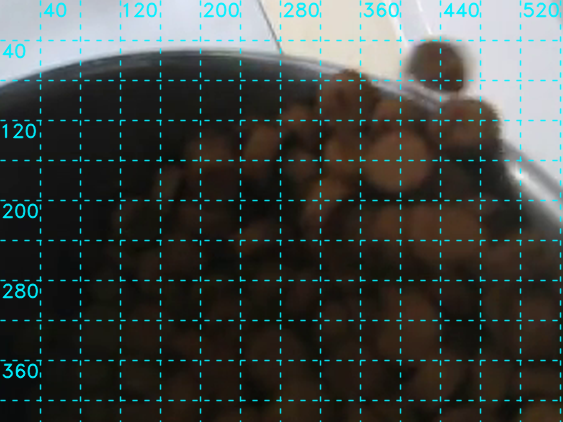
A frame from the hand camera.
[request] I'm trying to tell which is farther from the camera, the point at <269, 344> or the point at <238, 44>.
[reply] the point at <238, 44>
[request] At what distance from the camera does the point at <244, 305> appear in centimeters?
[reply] 9.9 cm
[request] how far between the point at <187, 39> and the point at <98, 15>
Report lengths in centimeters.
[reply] 6.2 cm
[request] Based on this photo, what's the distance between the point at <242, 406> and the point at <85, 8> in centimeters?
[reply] 48.1 cm
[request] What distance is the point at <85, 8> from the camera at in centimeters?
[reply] 52.1 cm
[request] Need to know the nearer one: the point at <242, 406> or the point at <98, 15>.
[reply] the point at <242, 406>
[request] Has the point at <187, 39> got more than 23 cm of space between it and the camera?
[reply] yes
